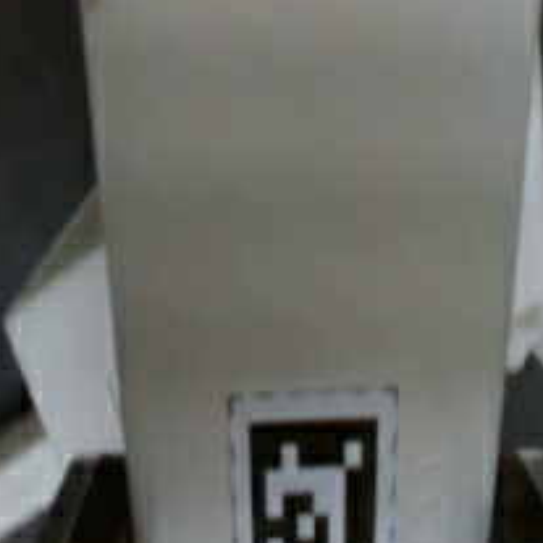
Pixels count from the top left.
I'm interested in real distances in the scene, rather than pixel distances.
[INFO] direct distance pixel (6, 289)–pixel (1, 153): 4.4 centimetres
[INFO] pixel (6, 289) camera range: 23.4 centimetres
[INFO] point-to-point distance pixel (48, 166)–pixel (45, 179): 0.4 centimetres
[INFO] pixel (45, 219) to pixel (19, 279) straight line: 2.7 centimetres
